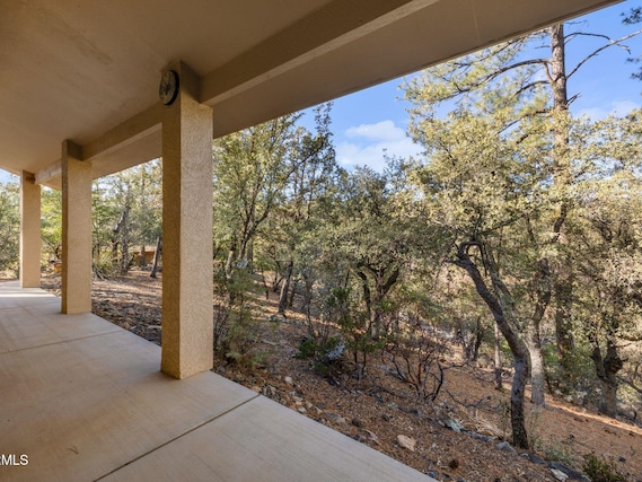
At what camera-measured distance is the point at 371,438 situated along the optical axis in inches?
86.5

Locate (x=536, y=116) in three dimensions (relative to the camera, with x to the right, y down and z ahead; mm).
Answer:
(4940, -2866, 6258)

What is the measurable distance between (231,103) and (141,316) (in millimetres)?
3345

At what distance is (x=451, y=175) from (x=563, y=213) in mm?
2580

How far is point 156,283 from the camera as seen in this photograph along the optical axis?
809 centimetres

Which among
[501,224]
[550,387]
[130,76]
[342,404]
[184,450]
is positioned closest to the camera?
[184,450]

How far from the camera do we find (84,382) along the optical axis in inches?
70.3

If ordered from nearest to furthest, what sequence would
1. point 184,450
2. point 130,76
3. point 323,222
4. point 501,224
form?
point 184,450 → point 130,76 → point 501,224 → point 323,222

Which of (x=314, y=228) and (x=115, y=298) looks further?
(x=314, y=228)

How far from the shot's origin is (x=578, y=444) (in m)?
4.70

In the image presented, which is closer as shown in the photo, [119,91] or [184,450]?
[184,450]

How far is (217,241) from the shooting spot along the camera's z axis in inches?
243

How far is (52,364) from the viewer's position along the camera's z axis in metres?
2.01

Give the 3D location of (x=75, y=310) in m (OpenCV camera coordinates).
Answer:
(-3.33, 0.94, 3.32)

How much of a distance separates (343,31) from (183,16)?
0.97 metres

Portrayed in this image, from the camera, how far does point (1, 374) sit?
182 cm

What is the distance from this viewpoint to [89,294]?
343cm

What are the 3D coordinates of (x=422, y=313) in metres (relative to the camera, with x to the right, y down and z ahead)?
(1.77, 1.27, 4.68)

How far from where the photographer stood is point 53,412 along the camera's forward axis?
146 centimetres

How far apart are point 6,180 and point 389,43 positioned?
1717cm

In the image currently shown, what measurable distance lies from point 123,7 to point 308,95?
47.2 inches

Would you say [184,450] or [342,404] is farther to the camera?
[342,404]

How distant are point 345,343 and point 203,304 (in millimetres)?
2386
